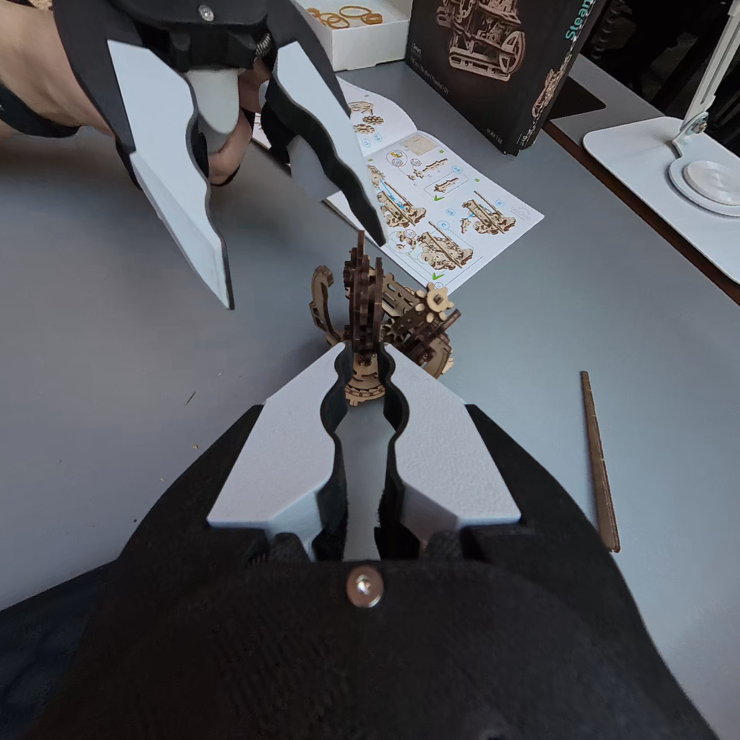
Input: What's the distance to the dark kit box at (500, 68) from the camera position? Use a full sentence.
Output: The z-distance from the camera to the dark kit box at (500, 68) is 27.3 centimetres.
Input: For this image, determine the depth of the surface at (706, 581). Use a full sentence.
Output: The surface at (706, 581) lies at roughly 16.0 centimetres from the camera.
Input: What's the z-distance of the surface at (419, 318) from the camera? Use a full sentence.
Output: The estimated depth of the surface at (419, 318) from the camera is 13.7 centimetres.
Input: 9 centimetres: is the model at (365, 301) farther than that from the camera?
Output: Yes
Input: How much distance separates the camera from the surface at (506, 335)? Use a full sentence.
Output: In camera coordinates, the surface at (506, 335) has a depth of 21.6 centimetres.
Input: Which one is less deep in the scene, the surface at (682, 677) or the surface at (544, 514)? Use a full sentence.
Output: Measured from the camera, the closer of the surface at (682, 677) and the surface at (544, 514) is the surface at (544, 514).
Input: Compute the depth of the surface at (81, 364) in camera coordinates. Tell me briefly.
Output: The scene depth at the surface at (81, 364) is 17.9 centimetres.
